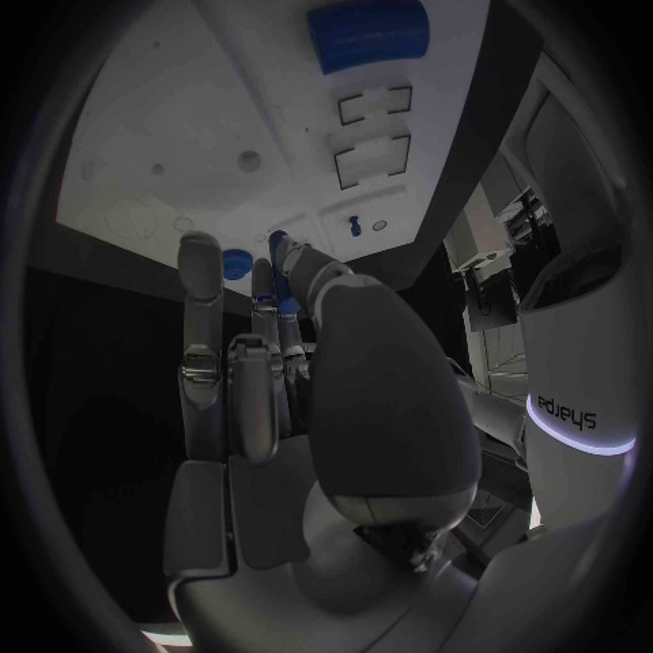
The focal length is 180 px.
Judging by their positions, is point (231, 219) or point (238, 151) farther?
point (231, 219)

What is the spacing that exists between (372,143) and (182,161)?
15.1 cm

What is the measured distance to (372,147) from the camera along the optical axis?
0.397ft

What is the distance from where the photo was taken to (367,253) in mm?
345

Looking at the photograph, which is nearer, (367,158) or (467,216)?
(367,158)

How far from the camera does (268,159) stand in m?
0.121

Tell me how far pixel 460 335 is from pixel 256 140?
4.953 ft

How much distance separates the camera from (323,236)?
0.832ft

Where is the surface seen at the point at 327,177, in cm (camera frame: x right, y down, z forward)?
(0.5, -12.2, 16.5)

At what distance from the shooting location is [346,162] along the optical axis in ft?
0.429

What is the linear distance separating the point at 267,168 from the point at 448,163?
0.670 ft

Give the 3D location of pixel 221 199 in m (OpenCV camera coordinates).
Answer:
(-0.099, -0.099, 0.147)

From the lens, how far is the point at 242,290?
14.52 inches

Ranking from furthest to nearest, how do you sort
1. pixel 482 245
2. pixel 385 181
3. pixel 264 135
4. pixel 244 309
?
1. pixel 482 245
2. pixel 244 309
3. pixel 385 181
4. pixel 264 135

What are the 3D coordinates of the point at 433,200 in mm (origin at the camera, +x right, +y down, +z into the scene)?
(165, -149, 218)

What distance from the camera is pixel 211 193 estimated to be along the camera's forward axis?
0.443 feet

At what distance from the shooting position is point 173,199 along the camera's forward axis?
0.396 feet

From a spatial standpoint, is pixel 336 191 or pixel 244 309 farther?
pixel 244 309

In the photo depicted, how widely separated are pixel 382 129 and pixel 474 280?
1.715 m

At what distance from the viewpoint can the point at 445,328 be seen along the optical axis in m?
1.168

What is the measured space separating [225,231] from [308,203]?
0.106 meters

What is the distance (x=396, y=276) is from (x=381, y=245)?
0.242 metres

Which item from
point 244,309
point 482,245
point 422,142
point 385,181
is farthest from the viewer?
point 482,245
